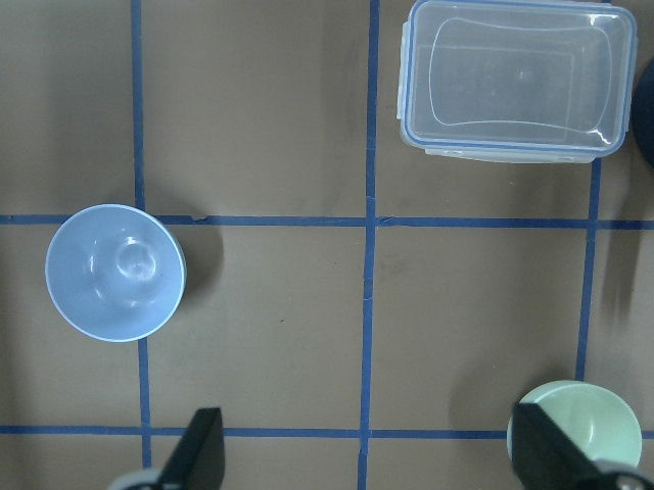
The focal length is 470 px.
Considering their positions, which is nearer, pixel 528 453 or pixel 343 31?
pixel 528 453

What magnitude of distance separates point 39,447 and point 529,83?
2.102 ft

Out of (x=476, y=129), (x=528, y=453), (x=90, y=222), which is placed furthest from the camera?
(x=90, y=222)

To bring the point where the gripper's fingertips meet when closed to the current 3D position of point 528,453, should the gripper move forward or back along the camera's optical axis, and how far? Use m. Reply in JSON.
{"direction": "back", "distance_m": 0.028}

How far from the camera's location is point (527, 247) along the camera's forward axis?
508mm

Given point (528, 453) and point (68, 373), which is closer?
point (528, 453)

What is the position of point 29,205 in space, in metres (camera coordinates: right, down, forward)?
(-0.321, -0.044, 0.507)

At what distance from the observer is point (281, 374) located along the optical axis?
20.62 inches

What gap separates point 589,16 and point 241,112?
1.097ft

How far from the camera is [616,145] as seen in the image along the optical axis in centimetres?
42.2

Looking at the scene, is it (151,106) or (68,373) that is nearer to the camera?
(151,106)

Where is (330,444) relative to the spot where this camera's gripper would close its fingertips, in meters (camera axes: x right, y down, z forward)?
(-0.010, 0.165, 0.373)

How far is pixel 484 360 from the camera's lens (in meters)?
0.523

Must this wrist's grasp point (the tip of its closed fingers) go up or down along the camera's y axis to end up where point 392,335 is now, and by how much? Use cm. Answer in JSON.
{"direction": "down", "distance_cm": 3.9}

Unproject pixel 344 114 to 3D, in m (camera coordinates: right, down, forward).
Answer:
(0.017, -0.137, 0.492)

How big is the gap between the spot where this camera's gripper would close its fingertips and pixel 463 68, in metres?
0.354

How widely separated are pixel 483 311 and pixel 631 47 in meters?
0.283

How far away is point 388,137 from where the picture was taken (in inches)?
19.48

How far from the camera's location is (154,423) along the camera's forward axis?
1.737 ft

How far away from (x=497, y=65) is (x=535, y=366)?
1.055 feet

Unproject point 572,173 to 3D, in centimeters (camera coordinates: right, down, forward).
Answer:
(25.8, -7.8, 49.9)

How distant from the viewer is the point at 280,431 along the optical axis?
1.744 ft

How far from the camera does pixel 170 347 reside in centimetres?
52.1

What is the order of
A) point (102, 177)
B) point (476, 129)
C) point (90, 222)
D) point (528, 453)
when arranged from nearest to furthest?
point (528, 453) → point (476, 129) → point (90, 222) → point (102, 177)

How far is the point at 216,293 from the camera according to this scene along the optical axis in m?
0.514

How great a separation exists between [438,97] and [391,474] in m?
0.409

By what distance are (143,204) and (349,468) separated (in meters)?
0.371
